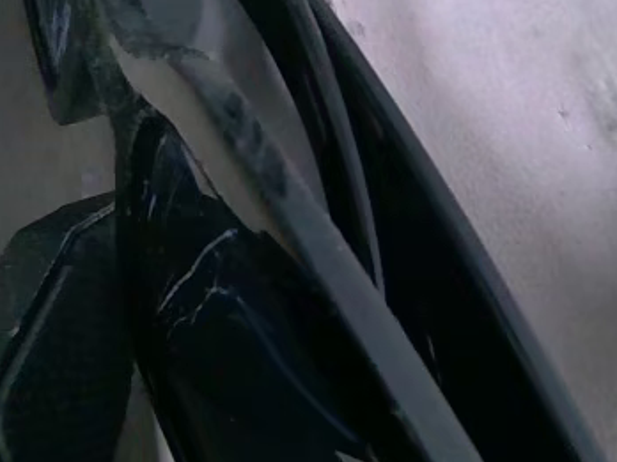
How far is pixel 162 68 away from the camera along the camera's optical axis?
0.211 ft

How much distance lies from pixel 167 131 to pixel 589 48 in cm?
7.4

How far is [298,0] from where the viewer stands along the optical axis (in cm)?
8.5

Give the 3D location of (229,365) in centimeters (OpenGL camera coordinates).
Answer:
(-0.8, -1.3, -7.0)

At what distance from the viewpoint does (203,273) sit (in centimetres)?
7.0

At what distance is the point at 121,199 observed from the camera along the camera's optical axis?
79 millimetres

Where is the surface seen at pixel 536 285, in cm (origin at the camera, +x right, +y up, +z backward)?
(3.1, -0.7, -9.6)

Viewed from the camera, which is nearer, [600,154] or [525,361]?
[525,361]

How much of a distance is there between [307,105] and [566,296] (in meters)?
0.043

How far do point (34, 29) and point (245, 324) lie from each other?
55mm

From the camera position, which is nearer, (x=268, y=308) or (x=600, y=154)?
(x=268, y=308)

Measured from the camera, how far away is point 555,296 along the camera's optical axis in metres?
0.095

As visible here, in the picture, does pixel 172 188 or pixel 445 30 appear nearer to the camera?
pixel 172 188

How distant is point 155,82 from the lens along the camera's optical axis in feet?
0.218

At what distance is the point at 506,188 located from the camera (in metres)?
0.102

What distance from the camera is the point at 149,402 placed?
0.088 metres

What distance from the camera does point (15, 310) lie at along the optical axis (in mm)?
65

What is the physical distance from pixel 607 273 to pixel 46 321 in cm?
7.1

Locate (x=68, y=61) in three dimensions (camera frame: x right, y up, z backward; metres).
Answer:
(-0.031, 0.022, -0.090)

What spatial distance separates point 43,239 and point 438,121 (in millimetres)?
58
